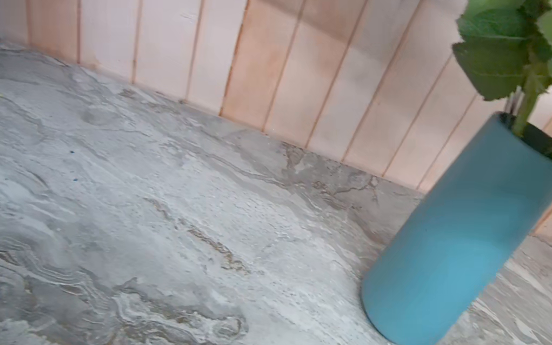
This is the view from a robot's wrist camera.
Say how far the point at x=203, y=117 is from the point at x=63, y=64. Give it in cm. 16.7 cm.
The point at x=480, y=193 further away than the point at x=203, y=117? No.
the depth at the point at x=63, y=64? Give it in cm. 51.0 cm.
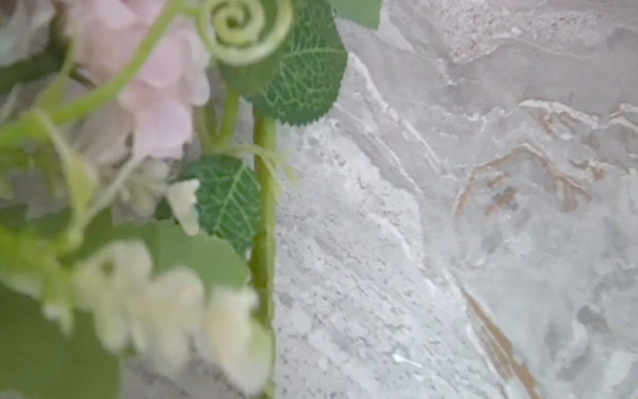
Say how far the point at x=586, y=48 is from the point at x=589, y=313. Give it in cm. 10.6 cm.
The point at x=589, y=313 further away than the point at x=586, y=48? No.
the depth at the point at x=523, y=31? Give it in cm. 18.2 cm.
